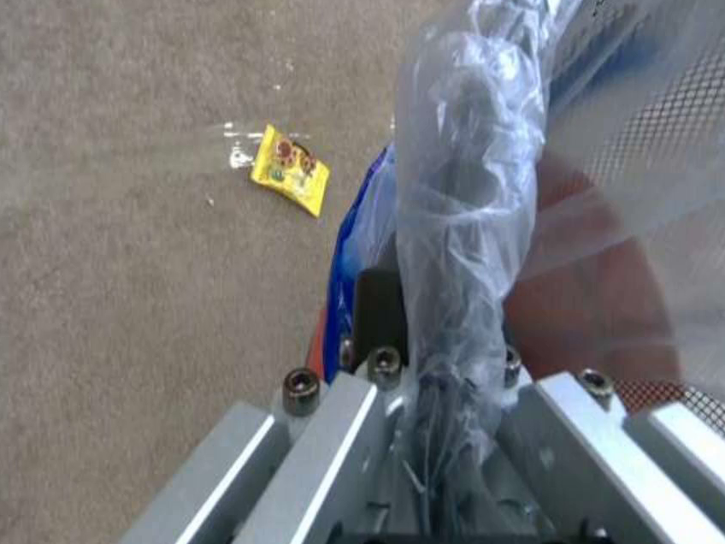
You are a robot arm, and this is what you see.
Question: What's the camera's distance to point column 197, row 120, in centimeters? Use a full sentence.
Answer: The depth of point column 197, row 120 is 45.7 cm.

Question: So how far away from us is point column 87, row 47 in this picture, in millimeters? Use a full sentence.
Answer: Point column 87, row 47 has a depth from the camera of 433 mm.

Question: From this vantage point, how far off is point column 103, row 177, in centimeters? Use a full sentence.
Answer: Looking through the camera, point column 103, row 177 is about 40.7 cm away.

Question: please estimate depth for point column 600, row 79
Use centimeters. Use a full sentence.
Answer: The camera is separated from point column 600, row 79 by 17.0 cm.

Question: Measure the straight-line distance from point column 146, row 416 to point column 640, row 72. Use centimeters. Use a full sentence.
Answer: distance from point column 146, row 416 to point column 640, row 72 is roughly 39.8 cm

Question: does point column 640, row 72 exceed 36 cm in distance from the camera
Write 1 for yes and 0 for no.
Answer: 0

